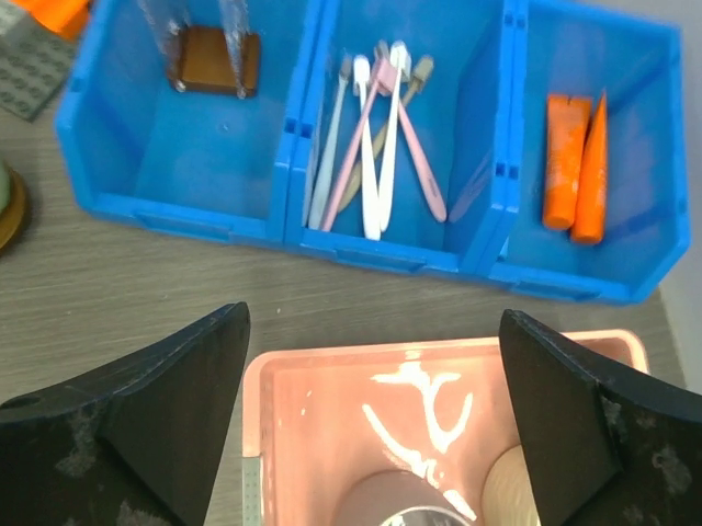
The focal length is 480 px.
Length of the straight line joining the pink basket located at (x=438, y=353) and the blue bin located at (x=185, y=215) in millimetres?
My estimate is 217 millimetres.
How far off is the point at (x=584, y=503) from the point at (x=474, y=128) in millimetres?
It comes to 356 millimetres.
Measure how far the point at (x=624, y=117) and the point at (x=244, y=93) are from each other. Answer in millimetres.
They're about 356 millimetres apart.
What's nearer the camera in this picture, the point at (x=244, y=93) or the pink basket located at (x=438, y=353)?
The pink basket located at (x=438, y=353) is closer to the camera.
